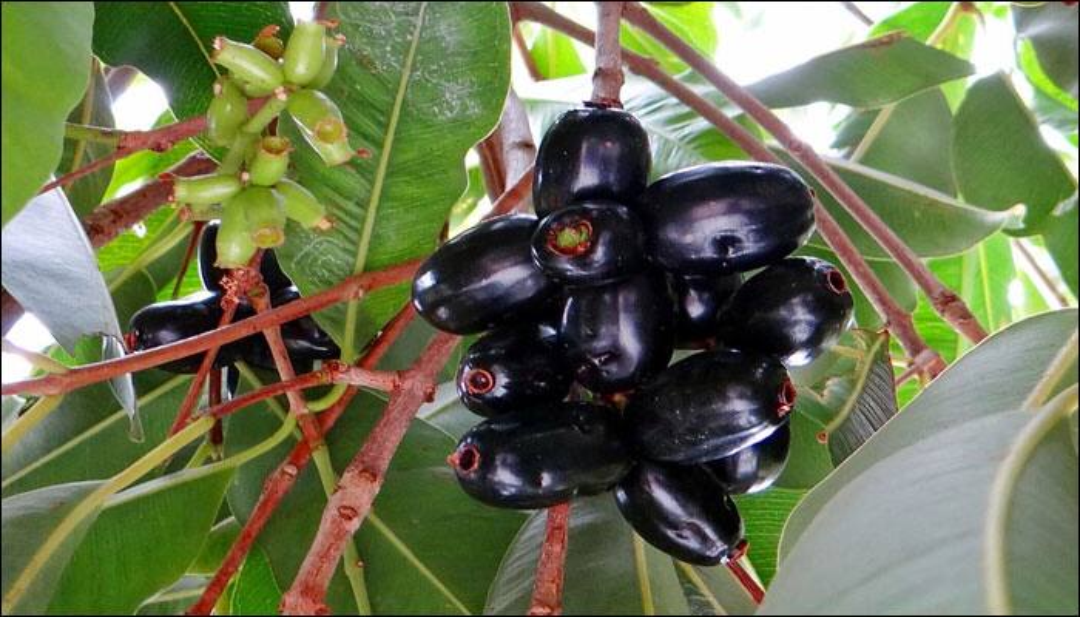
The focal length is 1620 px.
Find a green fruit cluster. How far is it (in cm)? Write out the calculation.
Location: (258, 139)
Opposite edges: (230, 266), (304, 22)
Span in pixels = √((304 - 230)² + (266 - 22)²) = 255 px
Real span ≈ 4.1 cm
Depth = focal length × real span / span in pixels = 1620 × 4.1 / 255 = 26.0 cm
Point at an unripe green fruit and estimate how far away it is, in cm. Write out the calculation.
Location: (321, 125)
Opposite edges: (298, 90), (344, 161)
Span in pixels = √((344 - 298)² + (161 - 90)²) = 85 px
Real span ≈ 1.3 cm
Depth = focal length × real span / span in pixels = 1620 × 1.3 / 85 = 24.8 cm
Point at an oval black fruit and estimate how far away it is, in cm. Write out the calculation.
Location: (542, 455)
Opposite edges: (454, 469), (624, 443)
Span in pixels = √((624 - 454)² + (469 - 443)²) = 172 px
Real span ≈ 2.6 cm
Depth = focal length × real span / span in pixels = 1620 × 2.6 / 172 = 24.5 cm
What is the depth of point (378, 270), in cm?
29.3
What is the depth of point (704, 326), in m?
0.269
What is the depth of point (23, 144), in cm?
22.2
